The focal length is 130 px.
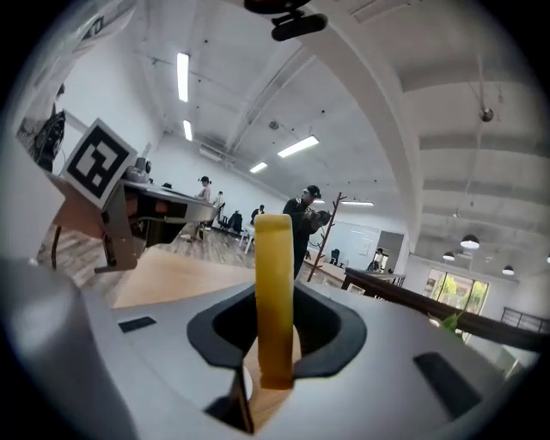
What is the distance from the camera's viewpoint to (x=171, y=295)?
0.329 m

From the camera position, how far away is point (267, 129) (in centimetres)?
332.5

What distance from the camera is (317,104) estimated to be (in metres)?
2.076

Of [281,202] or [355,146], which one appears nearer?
[355,146]

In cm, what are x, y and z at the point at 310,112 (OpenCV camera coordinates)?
(72.7, -235.8, 233.2)

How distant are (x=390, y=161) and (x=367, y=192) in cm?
428.0

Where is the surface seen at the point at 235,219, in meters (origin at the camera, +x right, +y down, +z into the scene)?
(-1.889, 0.009, 5.738)

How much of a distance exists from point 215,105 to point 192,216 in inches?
159.23

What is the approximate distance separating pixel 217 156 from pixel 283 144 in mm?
2630

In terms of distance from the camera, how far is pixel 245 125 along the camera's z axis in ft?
10.324

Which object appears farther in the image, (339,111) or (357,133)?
(357,133)

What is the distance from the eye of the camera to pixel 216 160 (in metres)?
4.751

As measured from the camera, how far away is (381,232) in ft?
13.527

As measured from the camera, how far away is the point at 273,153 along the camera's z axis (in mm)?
4562

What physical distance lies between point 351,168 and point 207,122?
4810 mm

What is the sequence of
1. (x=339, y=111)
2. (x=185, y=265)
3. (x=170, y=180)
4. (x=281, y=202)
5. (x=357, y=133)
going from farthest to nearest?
(x=281, y=202) > (x=170, y=180) > (x=357, y=133) > (x=339, y=111) > (x=185, y=265)

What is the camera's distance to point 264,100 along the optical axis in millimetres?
2157
